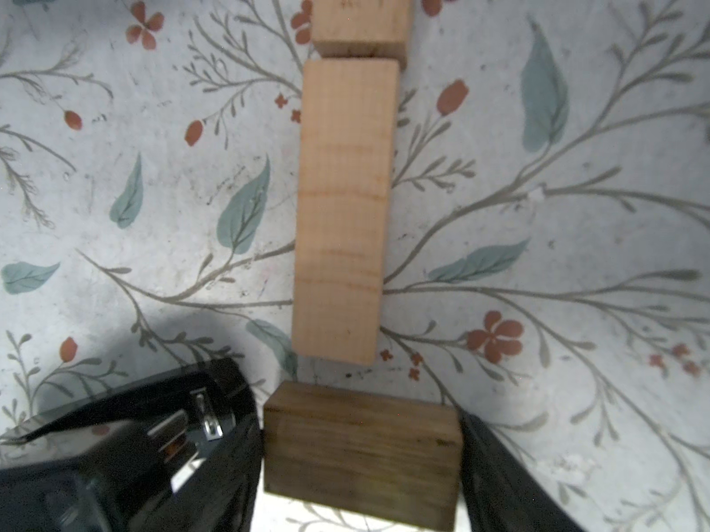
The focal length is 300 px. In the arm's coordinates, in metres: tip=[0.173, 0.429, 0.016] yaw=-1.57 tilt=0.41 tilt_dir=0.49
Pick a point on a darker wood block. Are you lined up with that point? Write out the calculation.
Darker wood block: at (360, 454)
Where the gripper would land: (365, 431)
Offset right in the image: about 0.001 m
Offset up in the image: about 0.000 m
Image right, in the arm's axes = (cos(yaw), sin(yaw)) = (cos(-1.57), sin(-1.57)) = (0.001, -1.000)
Image up, in the arm's axes = (-sin(yaw), cos(yaw)) = (1.000, 0.001)
Move = offset right * image right + offset up * image up = 0.001 * (0.001, -1.000) + 0.000 * (1.000, 0.001) = (0.000, -0.001) m
New position = tip + move = (0.173, 0.429) + (0.000, -0.001) = (0.173, 0.428) m
Distance to move = sqrt(0.000^2 + (-0.001)^2) = 0.001 m
Lined up (within 0.02 m)? 0.001 < 0.02, so yes
